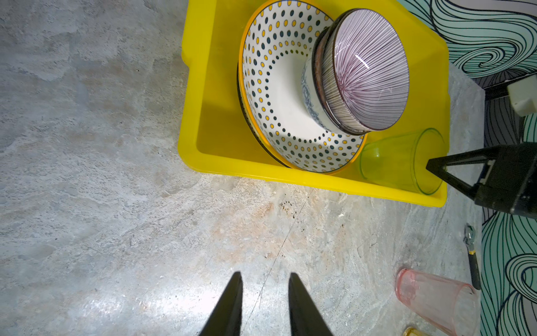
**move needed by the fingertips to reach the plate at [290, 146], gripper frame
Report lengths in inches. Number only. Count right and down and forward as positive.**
(+1, +0, +7)

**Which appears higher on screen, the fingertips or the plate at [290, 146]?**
the plate at [290, 146]

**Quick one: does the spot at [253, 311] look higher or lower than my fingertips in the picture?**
lower

